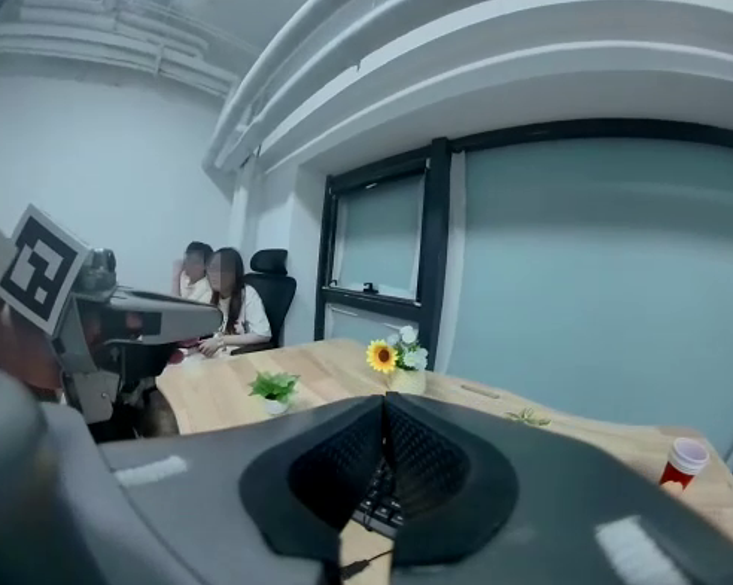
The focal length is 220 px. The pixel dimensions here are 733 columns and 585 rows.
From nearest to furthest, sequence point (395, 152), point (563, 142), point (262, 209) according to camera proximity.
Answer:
point (563, 142) → point (395, 152) → point (262, 209)

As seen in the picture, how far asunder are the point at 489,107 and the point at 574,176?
444mm

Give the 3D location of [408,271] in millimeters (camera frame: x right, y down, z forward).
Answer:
(232, -114, 1205)

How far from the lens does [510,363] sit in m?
0.84

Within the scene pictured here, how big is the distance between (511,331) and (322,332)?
1.27m

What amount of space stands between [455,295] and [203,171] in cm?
232.8

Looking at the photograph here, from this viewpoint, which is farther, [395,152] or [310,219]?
[310,219]

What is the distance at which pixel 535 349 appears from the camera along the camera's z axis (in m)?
0.77

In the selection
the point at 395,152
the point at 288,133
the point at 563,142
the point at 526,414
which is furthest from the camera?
the point at 288,133

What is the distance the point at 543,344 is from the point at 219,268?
5.100ft

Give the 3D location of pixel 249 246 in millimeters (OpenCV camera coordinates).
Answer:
(-1016, -388, 1823)

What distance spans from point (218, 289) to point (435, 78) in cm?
143.4

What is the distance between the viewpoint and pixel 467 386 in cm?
63.5

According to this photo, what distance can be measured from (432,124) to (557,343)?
108.4 centimetres

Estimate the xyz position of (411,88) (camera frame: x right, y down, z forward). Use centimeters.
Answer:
(18.6, -91.0, 76.6)

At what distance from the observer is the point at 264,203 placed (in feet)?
5.77

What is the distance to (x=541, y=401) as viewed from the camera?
74.2 centimetres

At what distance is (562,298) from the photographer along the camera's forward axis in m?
0.69

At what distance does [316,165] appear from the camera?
4.511 ft

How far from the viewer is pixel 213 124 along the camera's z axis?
1.62 meters

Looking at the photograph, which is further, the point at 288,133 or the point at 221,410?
the point at 288,133

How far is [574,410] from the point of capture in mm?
639

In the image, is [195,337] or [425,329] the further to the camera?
[425,329]
